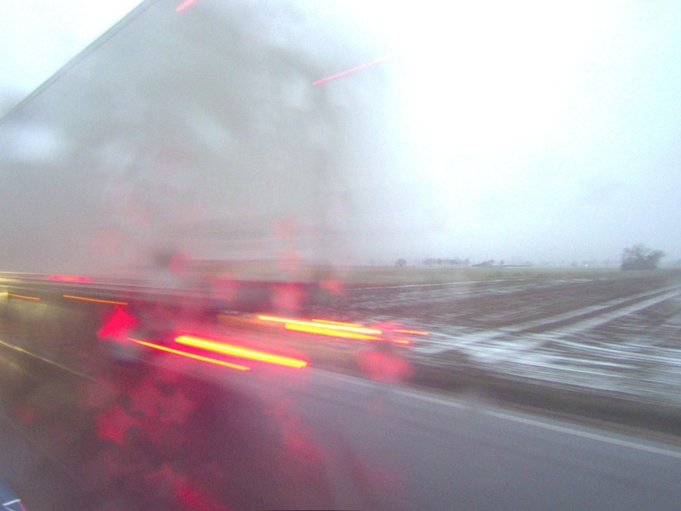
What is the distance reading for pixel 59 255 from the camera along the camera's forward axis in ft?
16.2

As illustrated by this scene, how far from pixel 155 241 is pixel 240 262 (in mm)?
1187

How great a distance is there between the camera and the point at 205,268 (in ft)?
10.3

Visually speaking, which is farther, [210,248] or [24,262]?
[24,262]

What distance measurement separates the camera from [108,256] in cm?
405

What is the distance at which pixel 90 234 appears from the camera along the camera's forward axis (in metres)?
4.52

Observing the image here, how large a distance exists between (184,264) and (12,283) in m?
4.71

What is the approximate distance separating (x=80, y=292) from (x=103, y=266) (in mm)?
753

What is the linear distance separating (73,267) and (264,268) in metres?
3.14

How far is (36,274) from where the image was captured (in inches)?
214

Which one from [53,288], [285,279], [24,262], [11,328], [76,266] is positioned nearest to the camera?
[285,279]

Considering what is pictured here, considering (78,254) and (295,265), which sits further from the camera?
(78,254)

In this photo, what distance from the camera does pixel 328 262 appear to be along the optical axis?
2447 mm

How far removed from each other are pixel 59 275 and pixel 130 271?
1891 mm

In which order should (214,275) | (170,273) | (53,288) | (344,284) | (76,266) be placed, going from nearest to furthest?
(344,284)
(214,275)
(170,273)
(76,266)
(53,288)

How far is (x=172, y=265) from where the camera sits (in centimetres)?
336

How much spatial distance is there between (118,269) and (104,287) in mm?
435

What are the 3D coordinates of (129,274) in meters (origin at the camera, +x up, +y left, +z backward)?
(-0.16, 1.86, -3.62)

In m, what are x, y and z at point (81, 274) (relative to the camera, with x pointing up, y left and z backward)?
(-0.20, 2.83, -4.46)

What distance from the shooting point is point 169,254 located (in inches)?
133

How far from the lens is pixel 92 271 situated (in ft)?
14.3

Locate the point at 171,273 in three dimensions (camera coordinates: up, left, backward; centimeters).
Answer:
(-14, 134, -328)

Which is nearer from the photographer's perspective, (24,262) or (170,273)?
(170,273)
